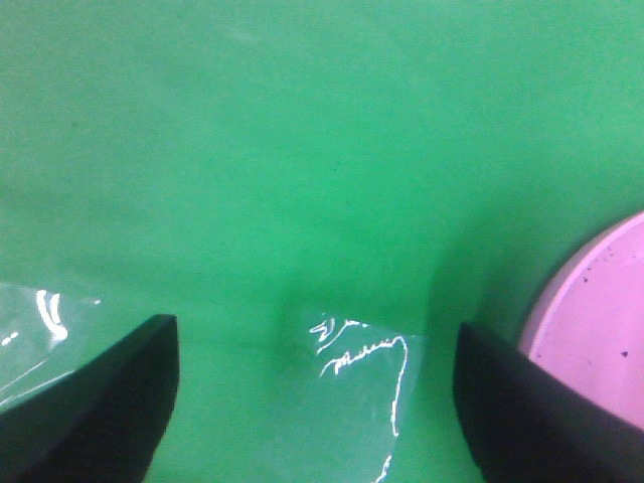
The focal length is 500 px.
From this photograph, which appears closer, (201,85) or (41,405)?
(41,405)

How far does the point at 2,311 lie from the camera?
0.217 m

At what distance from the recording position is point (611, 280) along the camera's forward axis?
23.0 centimetres

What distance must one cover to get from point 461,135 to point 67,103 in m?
0.179

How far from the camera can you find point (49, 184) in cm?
22.1

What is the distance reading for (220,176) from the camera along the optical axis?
0.747 feet

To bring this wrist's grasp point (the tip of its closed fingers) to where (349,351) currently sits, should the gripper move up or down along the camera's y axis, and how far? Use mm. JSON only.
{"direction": "down", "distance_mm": 26}

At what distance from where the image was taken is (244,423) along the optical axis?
0.219 meters

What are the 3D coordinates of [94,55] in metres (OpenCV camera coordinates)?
(-0.102, -0.075, 0.227)

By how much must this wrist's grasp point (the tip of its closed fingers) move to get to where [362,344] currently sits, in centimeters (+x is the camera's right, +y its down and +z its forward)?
(1.8, 2.3, 10.6)

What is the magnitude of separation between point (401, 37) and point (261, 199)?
103 millimetres

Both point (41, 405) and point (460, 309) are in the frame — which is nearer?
point (41, 405)

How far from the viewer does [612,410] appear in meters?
0.228

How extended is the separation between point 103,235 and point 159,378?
0.138 metres

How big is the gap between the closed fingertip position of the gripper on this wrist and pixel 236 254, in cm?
11.3

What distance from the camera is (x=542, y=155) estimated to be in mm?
243

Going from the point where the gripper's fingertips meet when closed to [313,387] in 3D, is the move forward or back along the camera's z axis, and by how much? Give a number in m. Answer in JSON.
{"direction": "forward", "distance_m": 0.102}

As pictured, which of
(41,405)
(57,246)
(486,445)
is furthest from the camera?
(57,246)

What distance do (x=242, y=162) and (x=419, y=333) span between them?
0.112m

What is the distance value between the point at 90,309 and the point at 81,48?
116mm

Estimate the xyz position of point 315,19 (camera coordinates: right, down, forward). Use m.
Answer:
(-0.003, -0.096, 0.238)

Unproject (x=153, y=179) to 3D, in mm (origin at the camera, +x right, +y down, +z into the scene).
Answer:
(-75, -19, 225)

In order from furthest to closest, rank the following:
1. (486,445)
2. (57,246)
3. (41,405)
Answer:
(57,246) > (486,445) > (41,405)

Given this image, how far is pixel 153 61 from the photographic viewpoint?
22.9 centimetres

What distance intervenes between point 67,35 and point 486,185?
202mm

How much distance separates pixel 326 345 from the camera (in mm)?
225
